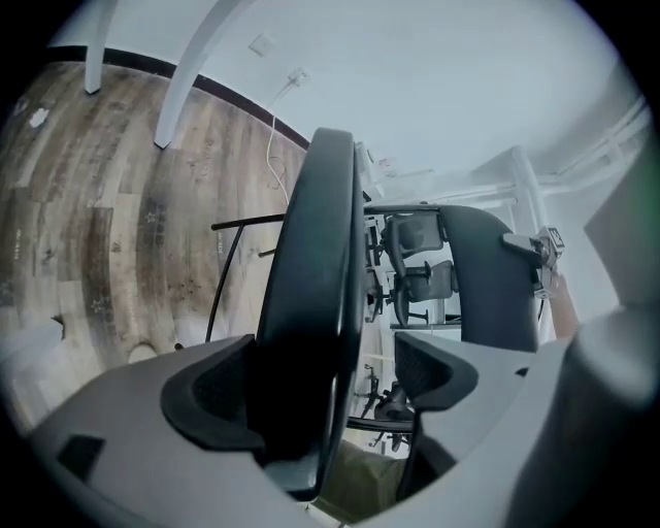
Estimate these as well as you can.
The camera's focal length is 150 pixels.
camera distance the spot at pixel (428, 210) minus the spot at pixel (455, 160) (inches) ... -37.0
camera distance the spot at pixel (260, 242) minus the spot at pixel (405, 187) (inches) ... -14.7
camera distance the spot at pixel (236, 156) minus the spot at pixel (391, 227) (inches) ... -22.8
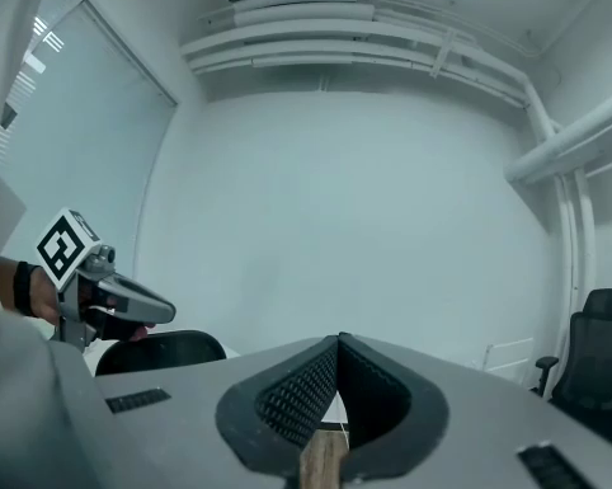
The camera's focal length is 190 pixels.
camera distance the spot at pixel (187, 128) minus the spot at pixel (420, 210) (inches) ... 11.5
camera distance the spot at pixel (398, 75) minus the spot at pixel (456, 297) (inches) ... 10.1
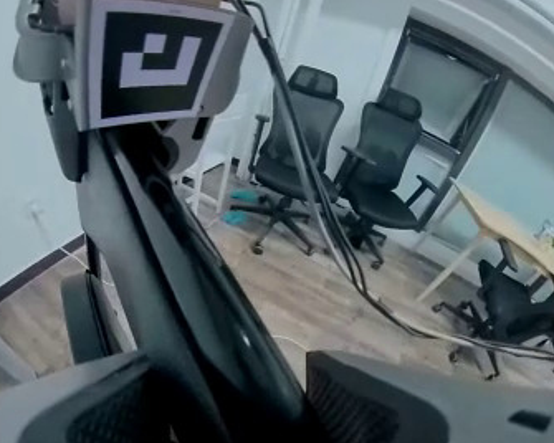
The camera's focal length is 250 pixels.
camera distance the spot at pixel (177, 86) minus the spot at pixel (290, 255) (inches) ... -62.1
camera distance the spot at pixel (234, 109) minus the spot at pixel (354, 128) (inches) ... -29.5
